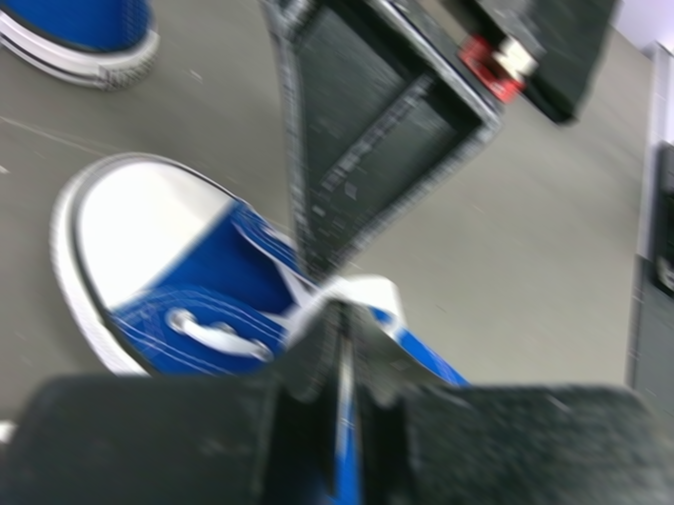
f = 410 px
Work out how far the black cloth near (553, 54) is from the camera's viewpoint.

16 inches

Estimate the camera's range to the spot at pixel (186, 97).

9 inches

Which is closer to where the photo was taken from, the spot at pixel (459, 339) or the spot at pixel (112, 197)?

the spot at pixel (112, 197)

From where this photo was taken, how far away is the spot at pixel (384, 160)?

5 inches

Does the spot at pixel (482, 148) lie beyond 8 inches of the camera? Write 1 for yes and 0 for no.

1

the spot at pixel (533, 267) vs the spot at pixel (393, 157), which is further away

the spot at pixel (533, 267)

